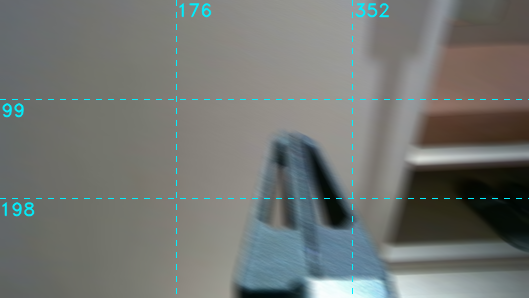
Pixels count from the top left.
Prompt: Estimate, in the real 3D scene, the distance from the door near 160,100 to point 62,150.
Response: 186 millimetres

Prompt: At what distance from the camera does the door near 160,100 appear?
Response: 415 millimetres

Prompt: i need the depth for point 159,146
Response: 456 millimetres

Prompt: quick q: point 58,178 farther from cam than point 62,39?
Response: yep

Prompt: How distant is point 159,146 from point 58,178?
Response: 187 millimetres

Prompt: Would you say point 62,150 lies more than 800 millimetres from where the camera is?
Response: nope

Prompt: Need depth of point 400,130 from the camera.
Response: 451 millimetres

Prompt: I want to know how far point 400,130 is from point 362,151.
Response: 67 millimetres

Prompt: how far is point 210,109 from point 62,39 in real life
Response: 202 millimetres

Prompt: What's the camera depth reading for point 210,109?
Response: 425 millimetres

